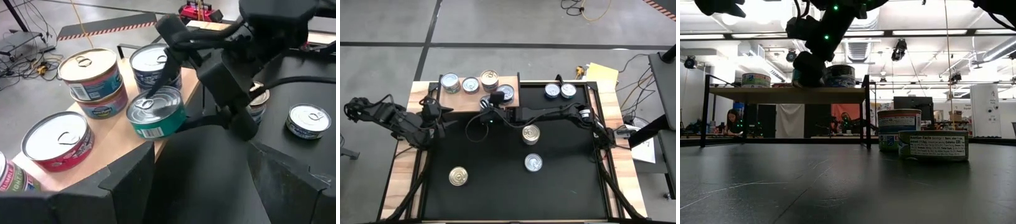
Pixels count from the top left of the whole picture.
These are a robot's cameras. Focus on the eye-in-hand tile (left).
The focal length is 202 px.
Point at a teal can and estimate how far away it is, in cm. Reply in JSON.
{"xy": [155, 112], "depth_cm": 28.8}
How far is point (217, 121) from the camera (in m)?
0.264
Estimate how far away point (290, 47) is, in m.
0.237
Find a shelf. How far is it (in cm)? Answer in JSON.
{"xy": [117, 140], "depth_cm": 30.3}
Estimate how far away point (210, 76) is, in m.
0.205
